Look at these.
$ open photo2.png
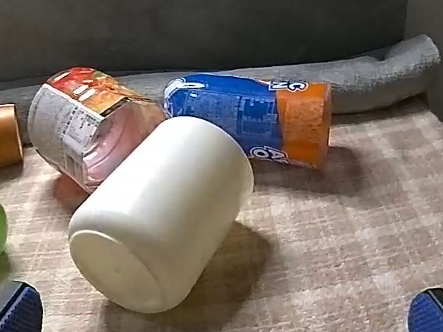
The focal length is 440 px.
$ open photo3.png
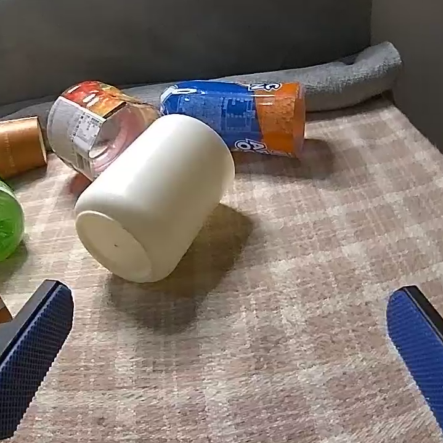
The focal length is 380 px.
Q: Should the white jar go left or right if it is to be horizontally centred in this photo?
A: right
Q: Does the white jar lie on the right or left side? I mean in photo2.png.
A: left
